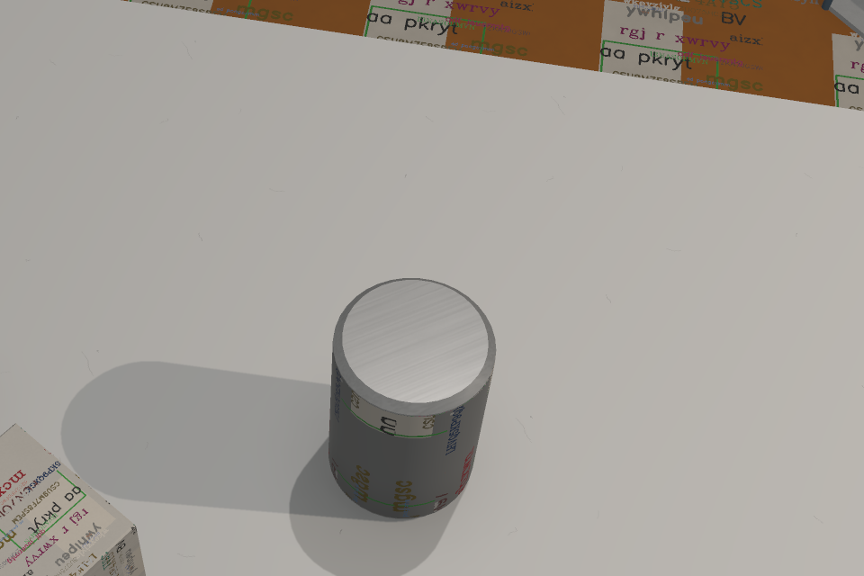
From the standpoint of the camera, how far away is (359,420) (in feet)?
2.149

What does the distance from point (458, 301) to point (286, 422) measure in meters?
0.135

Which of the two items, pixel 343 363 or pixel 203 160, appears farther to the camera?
pixel 203 160

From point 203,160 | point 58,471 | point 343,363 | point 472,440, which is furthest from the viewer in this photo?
point 203,160

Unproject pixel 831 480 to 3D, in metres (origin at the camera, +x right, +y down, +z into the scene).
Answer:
(0.207, 0.100, 0.754)

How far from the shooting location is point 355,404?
2.122 feet

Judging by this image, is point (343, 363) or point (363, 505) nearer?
point (343, 363)

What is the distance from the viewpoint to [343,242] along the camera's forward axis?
2.684 feet

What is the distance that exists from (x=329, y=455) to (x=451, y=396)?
0.113m

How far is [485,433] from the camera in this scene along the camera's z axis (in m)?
0.754

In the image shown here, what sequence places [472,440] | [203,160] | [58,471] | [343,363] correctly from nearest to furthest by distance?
[58,471], [343,363], [472,440], [203,160]

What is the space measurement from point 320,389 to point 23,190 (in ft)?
0.698

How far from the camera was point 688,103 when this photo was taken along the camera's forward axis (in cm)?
90.1

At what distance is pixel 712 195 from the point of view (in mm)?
859

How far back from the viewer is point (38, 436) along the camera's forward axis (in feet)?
2.406

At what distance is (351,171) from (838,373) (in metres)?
0.298

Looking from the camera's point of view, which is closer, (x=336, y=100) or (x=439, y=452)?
(x=439, y=452)

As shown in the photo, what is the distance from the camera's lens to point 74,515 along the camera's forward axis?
51.9cm

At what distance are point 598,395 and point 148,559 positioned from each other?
24.8 cm

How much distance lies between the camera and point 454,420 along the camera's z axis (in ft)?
2.129

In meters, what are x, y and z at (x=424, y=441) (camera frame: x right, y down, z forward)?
(-0.003, 0.069, 0.655)

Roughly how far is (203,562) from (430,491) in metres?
0.115

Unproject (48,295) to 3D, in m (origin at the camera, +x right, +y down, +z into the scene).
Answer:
(-0.207, 0.004, 0.782)
